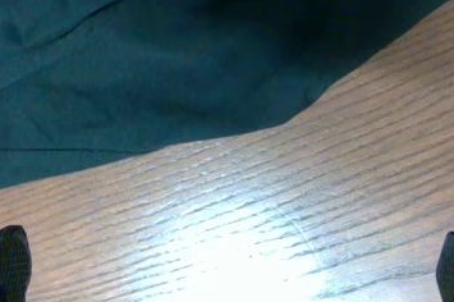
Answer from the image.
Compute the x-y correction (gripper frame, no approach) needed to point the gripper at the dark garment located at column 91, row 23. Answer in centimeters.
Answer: Move the gripper 7.1 centimeters left and 2.5 centimeters up.
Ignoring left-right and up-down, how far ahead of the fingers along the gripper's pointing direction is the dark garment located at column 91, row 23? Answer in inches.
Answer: Looks like 5.2 inches.
